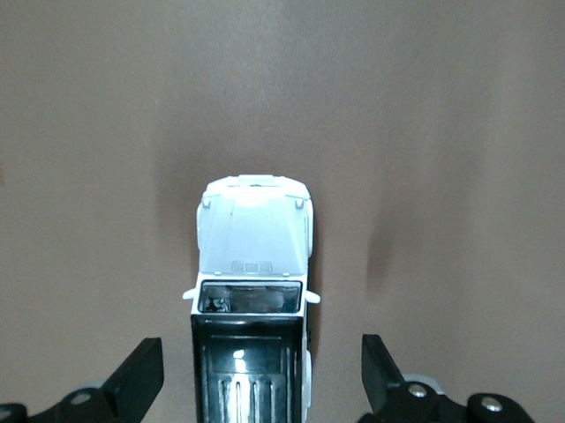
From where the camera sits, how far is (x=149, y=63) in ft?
0.514

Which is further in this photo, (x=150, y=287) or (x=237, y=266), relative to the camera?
(x=150, y=287)

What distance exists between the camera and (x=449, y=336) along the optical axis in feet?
0.574

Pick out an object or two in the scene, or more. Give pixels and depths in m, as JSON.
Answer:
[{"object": "jeep", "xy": [252, 291], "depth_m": 0.138}]

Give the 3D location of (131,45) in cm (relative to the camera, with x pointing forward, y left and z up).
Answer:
(15.6, 7.1, 7.8)

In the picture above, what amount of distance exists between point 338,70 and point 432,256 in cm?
10.0

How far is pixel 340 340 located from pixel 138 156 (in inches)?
5.39

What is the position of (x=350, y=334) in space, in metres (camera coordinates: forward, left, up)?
(0.176, -0.033, -0.062)

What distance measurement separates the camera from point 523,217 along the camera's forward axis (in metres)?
0.163

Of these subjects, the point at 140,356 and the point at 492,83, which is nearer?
the point at 140,356

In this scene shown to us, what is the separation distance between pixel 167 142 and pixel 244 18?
0.219ft

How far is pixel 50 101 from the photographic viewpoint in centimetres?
16.1

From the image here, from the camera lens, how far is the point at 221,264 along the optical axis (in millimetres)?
143

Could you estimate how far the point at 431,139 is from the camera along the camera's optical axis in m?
0.159

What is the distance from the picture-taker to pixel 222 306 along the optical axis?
0.137 metres

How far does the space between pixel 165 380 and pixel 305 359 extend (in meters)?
0.087

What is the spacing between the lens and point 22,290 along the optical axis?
0.177 m

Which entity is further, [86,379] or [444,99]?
[86,379]
